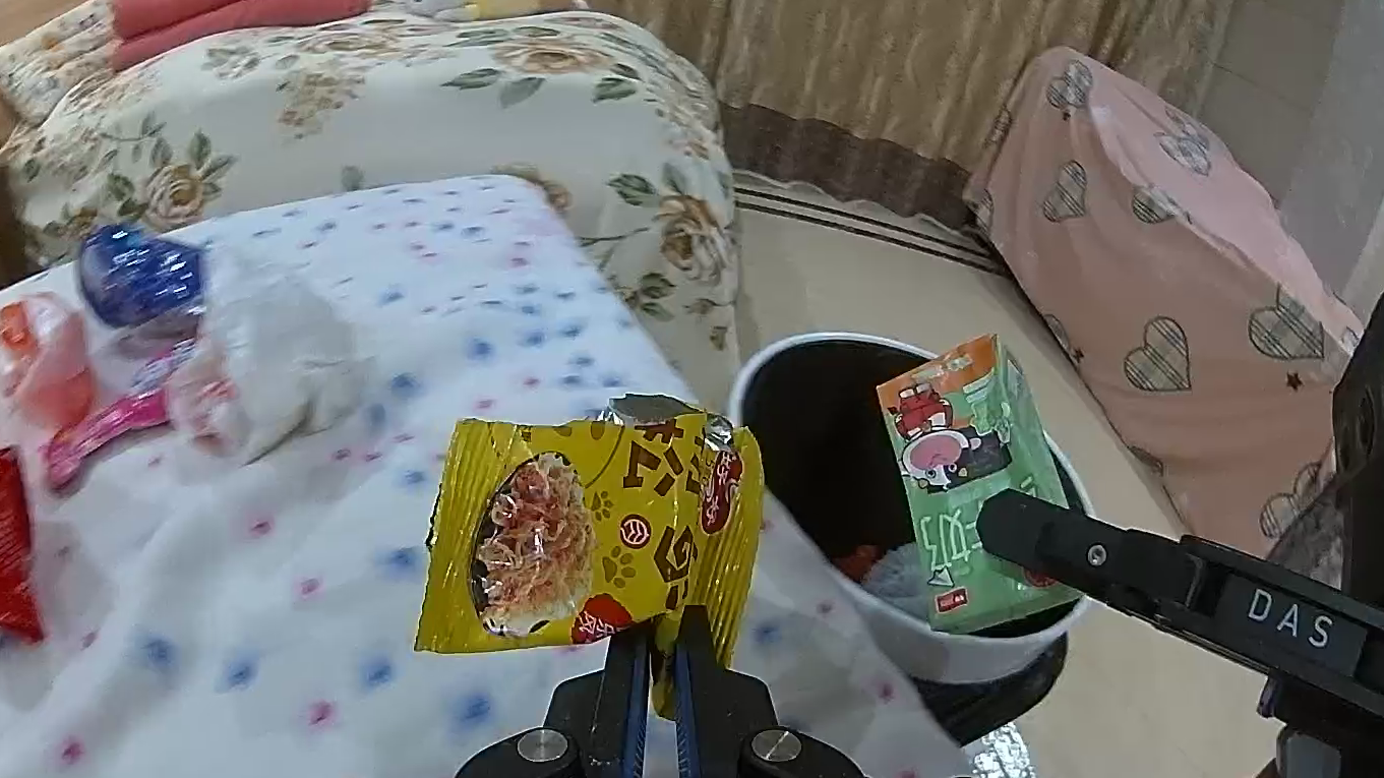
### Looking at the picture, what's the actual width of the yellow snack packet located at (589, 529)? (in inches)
~1.5 inches.

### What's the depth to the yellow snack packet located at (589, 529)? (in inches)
~4.1 inches.

